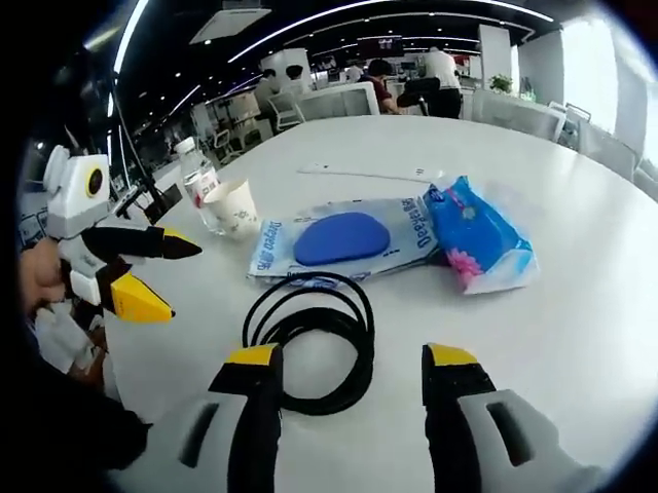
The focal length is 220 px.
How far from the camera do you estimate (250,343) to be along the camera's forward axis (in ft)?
0.638

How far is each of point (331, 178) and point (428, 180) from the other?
18.7cm

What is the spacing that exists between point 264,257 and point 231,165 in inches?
25.13

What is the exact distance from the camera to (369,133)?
631mm

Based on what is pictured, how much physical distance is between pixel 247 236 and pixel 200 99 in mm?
6197

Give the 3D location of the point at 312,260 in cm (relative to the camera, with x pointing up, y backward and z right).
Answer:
(-1.0, -24.7, -4.0)

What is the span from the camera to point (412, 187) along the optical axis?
34.7 centimetres

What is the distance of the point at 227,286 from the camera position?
0.259 meters

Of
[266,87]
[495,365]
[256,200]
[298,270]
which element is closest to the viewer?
[495,365]

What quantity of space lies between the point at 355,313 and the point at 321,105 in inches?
43.84

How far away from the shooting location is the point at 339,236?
26.6 centimetres

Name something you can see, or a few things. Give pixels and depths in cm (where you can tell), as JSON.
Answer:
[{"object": "blue tissue pack", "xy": [475, 236], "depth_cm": 18.4}, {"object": "cable coil", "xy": [314, 339]}]

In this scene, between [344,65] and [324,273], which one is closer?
[324,273]

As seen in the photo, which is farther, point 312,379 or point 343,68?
point 343,68

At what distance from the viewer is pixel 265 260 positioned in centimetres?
25.4

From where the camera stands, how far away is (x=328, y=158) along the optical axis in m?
0.506

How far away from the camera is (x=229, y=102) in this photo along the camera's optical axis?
3958mm

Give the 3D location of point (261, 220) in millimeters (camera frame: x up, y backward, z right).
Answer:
(54, -356, -148)
